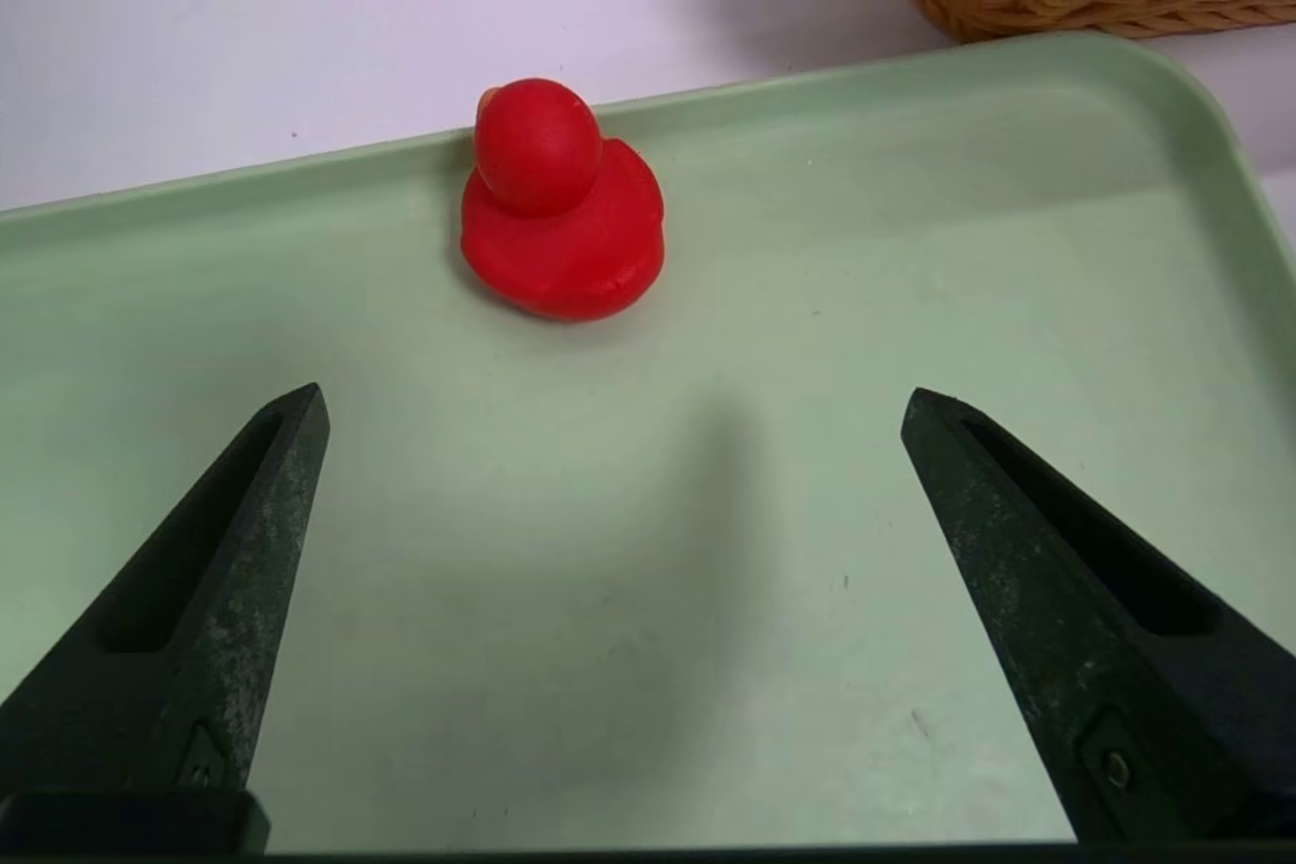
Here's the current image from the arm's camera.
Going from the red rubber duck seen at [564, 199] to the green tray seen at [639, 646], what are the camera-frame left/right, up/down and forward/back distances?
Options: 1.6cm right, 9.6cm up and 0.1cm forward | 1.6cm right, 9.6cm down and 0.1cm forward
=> 1.6cm right, 9.6cm down and 0.1cm forward
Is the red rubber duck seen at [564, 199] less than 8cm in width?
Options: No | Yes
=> Yes
